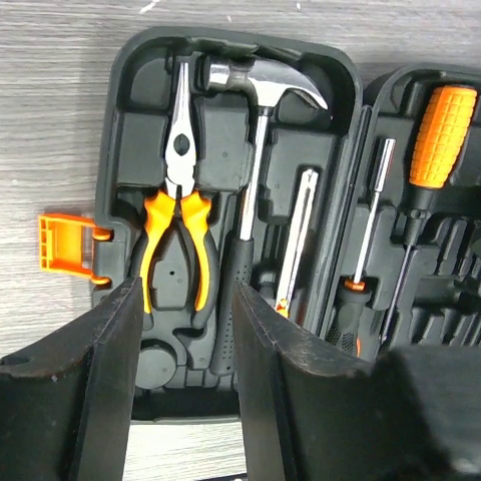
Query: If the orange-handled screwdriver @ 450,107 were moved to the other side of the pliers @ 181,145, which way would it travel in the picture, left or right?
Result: left
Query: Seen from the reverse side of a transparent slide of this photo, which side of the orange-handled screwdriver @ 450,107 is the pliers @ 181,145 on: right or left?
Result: right
